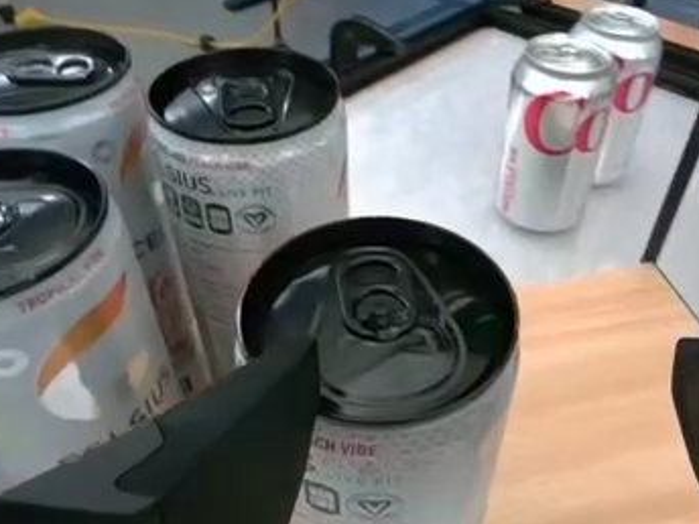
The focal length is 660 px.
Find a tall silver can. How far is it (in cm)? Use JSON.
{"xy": [246, 102], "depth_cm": 18.4}
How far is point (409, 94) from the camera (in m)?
0.60
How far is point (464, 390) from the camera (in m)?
0.12
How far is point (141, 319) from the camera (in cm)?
16.0
